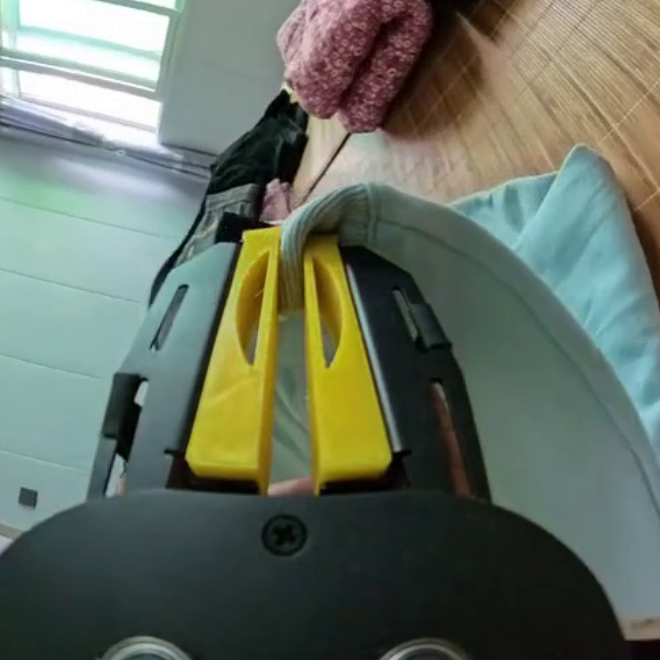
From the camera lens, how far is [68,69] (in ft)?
6.04

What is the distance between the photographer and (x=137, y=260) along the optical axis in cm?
246.7

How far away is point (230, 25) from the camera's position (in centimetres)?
170.4

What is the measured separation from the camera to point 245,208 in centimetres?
99.9

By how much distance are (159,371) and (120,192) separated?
10.230 feet

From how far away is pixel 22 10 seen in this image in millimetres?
1365

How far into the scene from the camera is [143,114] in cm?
235.7

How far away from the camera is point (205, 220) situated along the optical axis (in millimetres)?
1099

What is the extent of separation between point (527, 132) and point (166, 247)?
271.7cm

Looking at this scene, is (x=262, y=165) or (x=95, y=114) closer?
(x=262, y=165)

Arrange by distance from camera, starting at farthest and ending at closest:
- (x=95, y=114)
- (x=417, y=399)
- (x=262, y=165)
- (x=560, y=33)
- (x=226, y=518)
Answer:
1. (x=95, y=114)
2. (x=262, y=165)
3. (x=560, y=33)
4. (x=417, y=399)
5. (x=226, y=518)

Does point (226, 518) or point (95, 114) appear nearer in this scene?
point (226, 518)

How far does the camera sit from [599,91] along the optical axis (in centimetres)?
24.2

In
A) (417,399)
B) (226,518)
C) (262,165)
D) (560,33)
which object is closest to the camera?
(226,518)

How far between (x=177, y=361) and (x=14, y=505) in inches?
100.57

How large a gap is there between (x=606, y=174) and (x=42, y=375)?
2630 millimetres

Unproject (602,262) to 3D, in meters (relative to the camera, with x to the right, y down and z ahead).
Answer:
(0.191, -0.037, 0.226)

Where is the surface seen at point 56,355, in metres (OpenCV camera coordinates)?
(-1.693, 0.236, 2.003)

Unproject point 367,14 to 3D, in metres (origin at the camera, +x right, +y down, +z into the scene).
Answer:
(0.065, -0.433, 0.407)

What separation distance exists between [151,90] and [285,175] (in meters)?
1.99

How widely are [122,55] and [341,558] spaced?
9.764ft

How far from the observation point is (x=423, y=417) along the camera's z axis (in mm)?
73

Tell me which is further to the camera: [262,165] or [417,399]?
[262,165]
